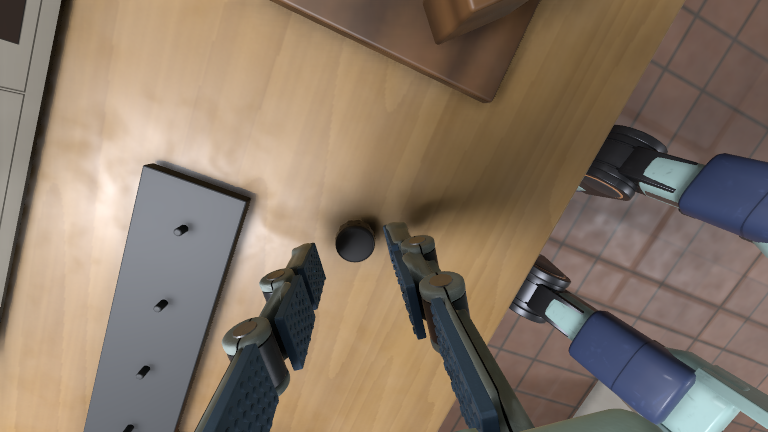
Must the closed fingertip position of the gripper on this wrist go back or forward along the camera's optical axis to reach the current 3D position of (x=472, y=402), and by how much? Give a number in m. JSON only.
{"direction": "back", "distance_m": 0.100}

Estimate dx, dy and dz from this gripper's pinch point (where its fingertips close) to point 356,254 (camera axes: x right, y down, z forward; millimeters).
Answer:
(-2, -3, 35)

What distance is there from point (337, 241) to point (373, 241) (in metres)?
0.023

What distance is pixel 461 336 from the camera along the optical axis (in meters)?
0.084

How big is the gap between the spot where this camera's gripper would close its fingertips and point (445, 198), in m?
0.085

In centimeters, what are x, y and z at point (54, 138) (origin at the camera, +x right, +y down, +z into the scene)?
(-19.1, -4.5, 18.4)

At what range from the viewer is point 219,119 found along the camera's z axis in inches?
7.43

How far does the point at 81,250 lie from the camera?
20.3 centimetres

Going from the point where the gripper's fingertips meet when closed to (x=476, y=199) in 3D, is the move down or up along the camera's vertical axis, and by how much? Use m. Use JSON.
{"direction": "up", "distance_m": 0.039}

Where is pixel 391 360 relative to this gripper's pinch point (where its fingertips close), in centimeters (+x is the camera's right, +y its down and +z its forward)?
(2.2, 8.6, 8.2)

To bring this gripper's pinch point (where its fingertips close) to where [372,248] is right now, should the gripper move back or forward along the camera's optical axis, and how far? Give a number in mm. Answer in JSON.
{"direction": "forward", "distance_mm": 34}

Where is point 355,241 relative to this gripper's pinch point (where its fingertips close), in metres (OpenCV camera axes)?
(-0.002, -0.011, 0.032)

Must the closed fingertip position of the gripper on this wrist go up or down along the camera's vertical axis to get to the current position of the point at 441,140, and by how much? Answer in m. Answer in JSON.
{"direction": "up", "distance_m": 0.076}

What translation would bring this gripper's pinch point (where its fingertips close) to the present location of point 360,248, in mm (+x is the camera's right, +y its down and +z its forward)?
(1, -7, 34)

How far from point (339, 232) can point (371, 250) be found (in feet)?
0.076

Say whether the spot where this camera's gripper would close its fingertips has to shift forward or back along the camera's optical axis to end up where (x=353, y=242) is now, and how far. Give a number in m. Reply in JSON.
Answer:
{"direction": "forward", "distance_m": 0.032}

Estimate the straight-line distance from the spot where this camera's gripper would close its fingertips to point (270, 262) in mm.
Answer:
80

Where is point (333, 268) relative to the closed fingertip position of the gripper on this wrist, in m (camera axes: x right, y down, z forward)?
(-0.020, 0.009, 0.055)

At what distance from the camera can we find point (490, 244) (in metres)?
0.228

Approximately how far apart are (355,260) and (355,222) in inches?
0.96
